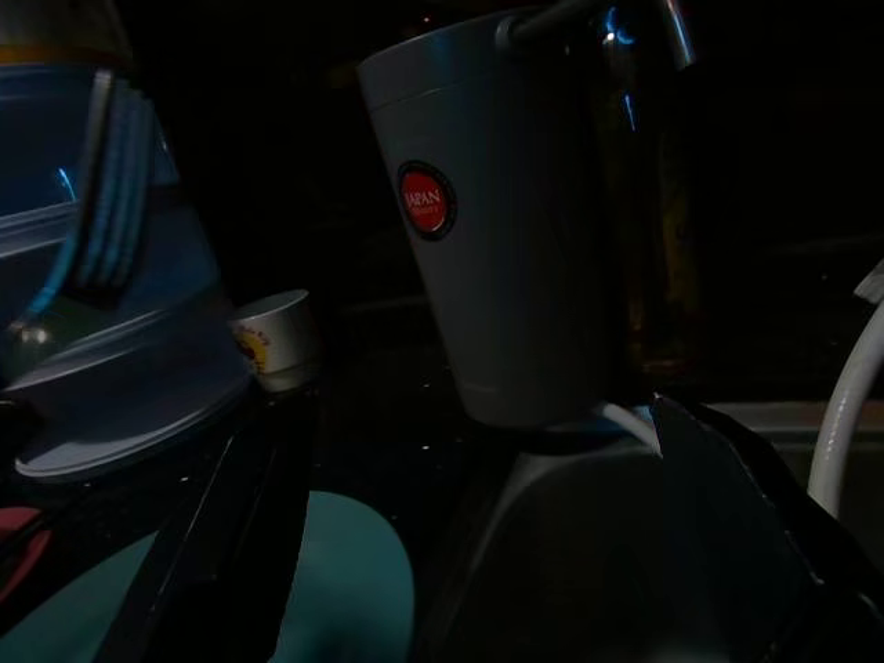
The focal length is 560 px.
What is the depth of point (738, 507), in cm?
7.9
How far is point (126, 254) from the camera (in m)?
0.470
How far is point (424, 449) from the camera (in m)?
0.374
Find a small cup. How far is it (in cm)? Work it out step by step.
Position in the image: (274, 328)
Opposite edges: (242, 351), (316, 333)
Apparent size = √((316 − 242)² + (351 − 333)²) = 76 px
Physical size ≈ 7.0 cm
Depth = focal length × physical size ÷ apparent size = 560 × 7.0 ÷ 76 = 51.6 cm
